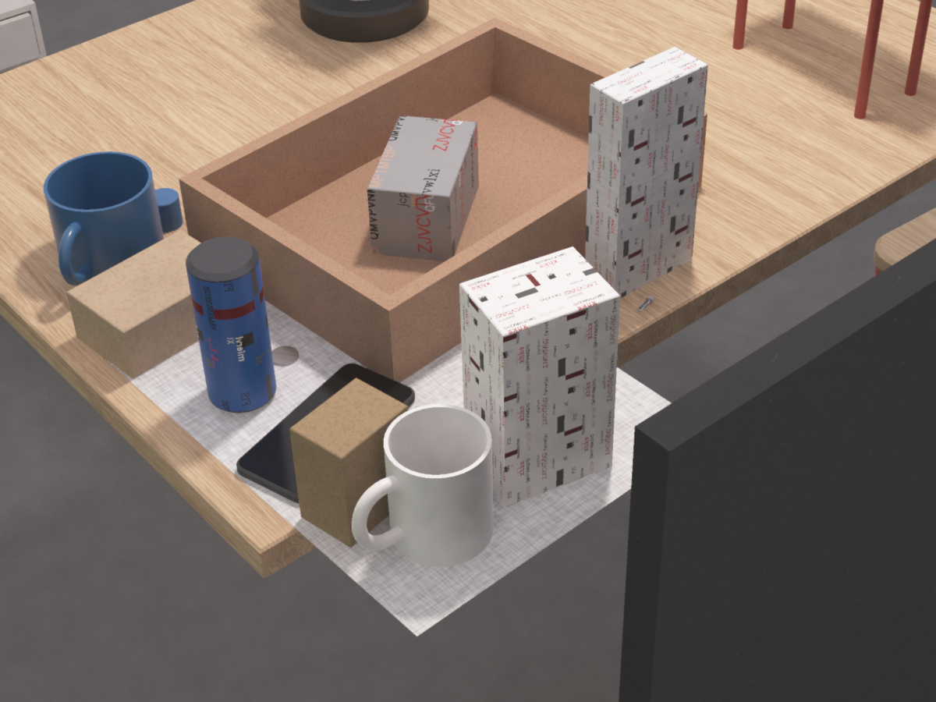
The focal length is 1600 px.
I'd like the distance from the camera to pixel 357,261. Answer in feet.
That's 4.5 ft.

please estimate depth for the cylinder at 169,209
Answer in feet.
Estimated at 4.6 ft.

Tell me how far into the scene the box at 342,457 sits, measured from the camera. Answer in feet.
It's 3.5 ft away.

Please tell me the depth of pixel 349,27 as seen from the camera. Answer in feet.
5.4 ft from the camera.

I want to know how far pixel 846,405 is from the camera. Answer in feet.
Somewhere near 2.4 ft.

